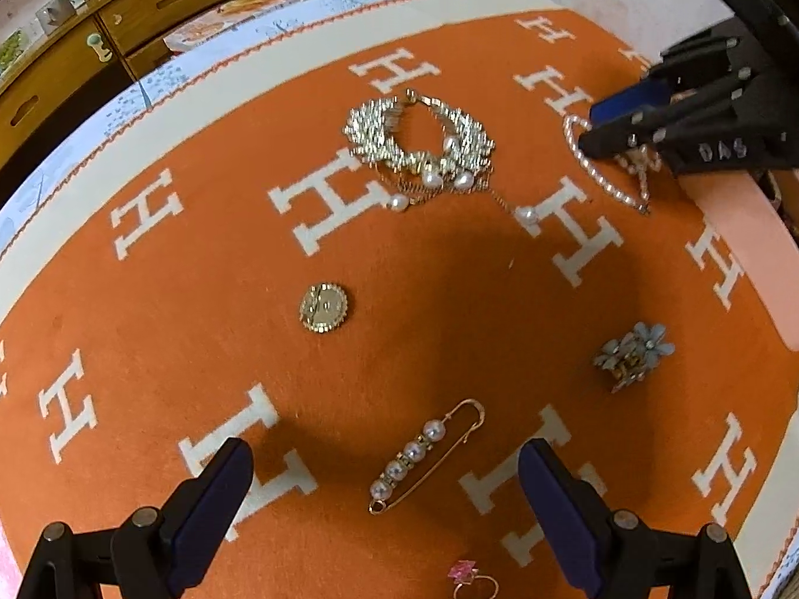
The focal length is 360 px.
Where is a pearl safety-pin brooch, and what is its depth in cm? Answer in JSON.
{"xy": [398, 468], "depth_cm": 11.9}
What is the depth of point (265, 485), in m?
0.12
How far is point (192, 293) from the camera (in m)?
0.14
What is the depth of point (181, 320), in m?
0.14
